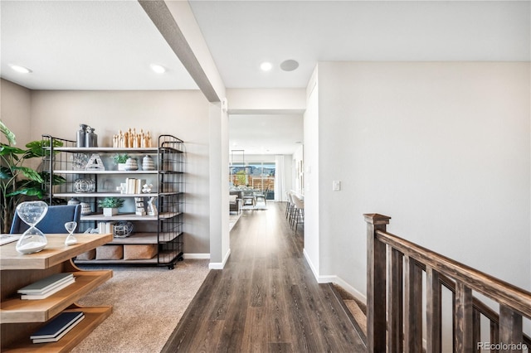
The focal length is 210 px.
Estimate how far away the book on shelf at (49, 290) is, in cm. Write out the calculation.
Opposite edges: (21, 299), (75, 280)
Physical size ≈ 39.8 cm
Apparent size = sqrt((75 - 21)^2 + (299 - 280)^2) = 57 px
Distance from the camera = focal length * physical size / apparent size = 210 * 39.8 / 57 = 146.6 cm
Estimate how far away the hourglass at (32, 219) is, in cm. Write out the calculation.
Opposite edges: (33, 200), (32, 253)
Physical size ≈ 35.5 cm
Apparent size = sqrt((33 - 32)^2 + (253 - 200)^2) = 53 px
Distance from the camera = focal length * physical size / apparent size = 210 * 35.5 / 53 = 140.7 cm
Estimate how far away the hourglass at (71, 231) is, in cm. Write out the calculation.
Opposite edges: (71, 221), (71, 245)
Physical size ≈ 18.1 cm
Apparent size = 245 - 221 = 24 px
Distance from the camera = focal length * physical size / apparent size = 210 * 18.1 / 24 = 158.4 cm
